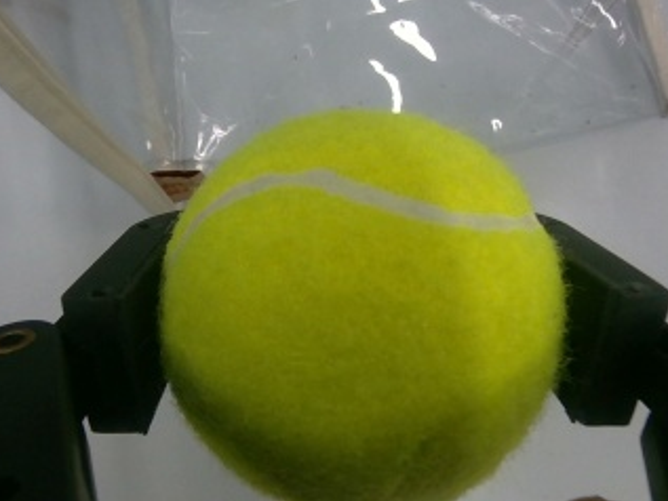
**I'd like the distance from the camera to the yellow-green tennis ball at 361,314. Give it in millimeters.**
58 millimetres

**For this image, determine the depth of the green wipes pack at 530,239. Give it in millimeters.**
can't see any green wipes pack

